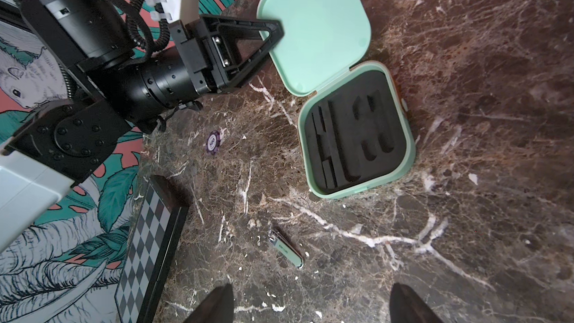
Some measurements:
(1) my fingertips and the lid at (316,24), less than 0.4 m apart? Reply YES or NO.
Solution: YES
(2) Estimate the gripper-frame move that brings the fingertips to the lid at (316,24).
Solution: right: 0.006 m, then up: 0.101 m, then forward: 0.195 m
